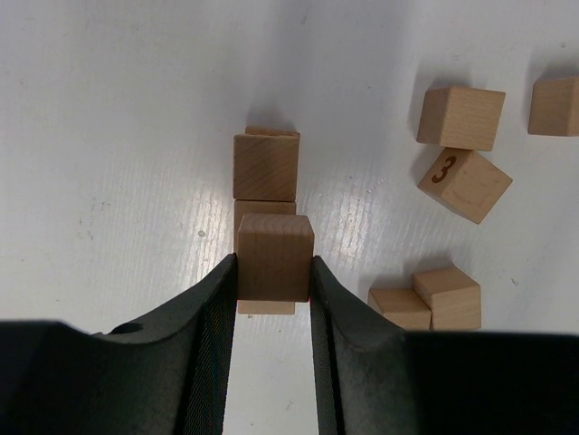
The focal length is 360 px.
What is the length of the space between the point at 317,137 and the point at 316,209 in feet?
0.141

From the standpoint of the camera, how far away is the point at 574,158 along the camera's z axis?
0.216 meters

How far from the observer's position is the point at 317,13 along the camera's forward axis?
18.8cm

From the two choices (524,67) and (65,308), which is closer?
(524,67)

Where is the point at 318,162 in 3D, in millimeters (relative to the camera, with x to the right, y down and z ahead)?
(18, -34, 209)

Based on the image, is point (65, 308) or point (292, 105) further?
point (65, 308)

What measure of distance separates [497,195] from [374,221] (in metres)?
0.068

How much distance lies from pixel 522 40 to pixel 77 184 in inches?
10.51

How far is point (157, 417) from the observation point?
0.064 m

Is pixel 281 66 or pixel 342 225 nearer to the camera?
pixel 281 66

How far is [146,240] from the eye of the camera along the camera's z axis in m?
0.216

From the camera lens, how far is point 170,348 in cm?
6.4

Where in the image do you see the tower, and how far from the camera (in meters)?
(264, 167), 0.163 meters

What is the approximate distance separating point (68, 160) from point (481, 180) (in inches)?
9.04

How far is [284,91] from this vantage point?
198 millimetres

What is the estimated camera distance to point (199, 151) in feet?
0.668

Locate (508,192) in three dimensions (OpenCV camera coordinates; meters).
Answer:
(0.138, -0.017, 0.220)

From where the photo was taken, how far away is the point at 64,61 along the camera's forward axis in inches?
7.38
